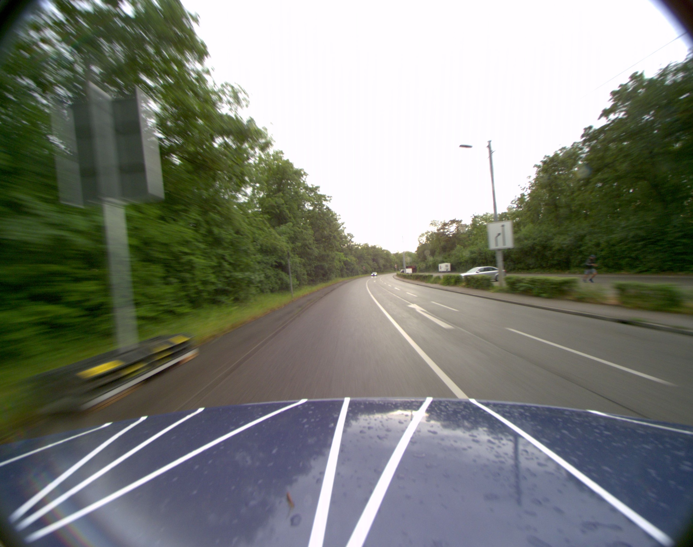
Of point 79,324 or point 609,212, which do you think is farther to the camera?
point 609,212

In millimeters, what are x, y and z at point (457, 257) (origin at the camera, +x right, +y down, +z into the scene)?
(29217, -4918, 64677)

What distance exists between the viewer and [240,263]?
40.9ft

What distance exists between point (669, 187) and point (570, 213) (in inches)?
520

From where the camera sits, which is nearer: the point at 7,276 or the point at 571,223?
the point at 7,276

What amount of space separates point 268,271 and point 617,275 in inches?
1113

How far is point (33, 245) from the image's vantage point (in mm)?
4338

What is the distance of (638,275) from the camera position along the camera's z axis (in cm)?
1928

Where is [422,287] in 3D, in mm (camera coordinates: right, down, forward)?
(7063, 1104, 23072)

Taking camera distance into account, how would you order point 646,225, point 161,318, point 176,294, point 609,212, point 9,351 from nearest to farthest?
point 9,351
point 161,318
point 176,294
point 646,225
point 609,212

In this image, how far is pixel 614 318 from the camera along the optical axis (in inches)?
277

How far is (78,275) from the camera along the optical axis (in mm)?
5958

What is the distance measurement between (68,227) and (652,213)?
3577 cm

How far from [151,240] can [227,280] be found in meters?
4.57

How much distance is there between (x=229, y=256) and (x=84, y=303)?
6.06 meters

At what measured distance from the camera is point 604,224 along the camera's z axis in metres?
25.6

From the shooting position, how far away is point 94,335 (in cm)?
557

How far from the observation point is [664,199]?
2283cm

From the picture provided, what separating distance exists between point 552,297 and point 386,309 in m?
7.08

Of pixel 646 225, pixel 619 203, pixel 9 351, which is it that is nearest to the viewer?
pixel 9 351

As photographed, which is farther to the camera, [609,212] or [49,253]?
[609,212]

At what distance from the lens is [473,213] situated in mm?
60815

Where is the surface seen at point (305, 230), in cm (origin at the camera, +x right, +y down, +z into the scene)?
(-464, -506, 2663)
